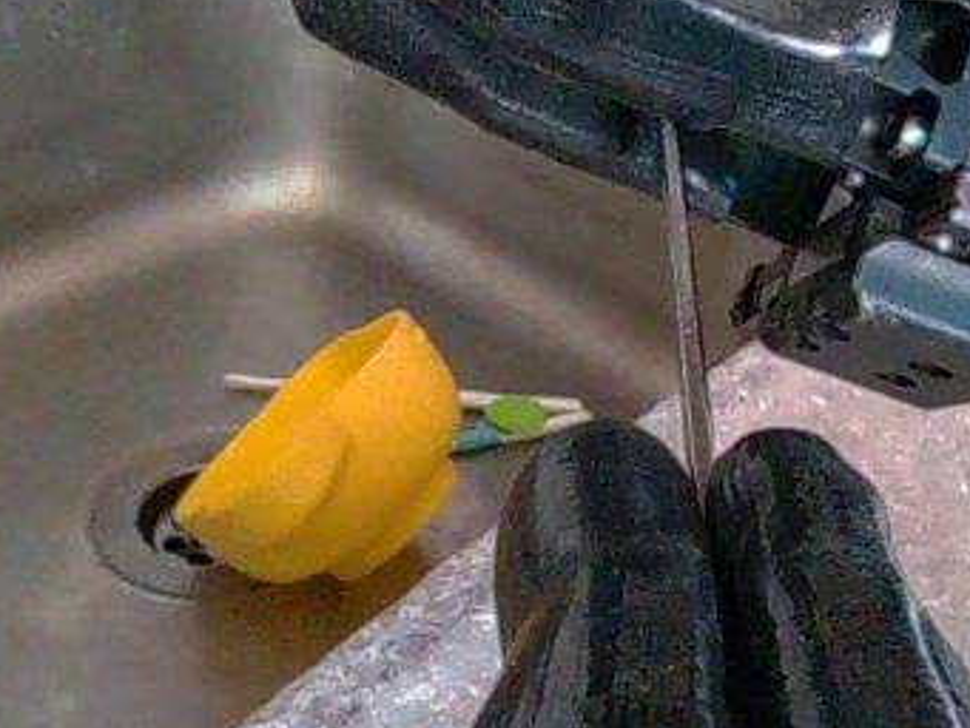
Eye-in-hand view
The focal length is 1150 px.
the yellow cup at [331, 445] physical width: 10.1 centimeters.
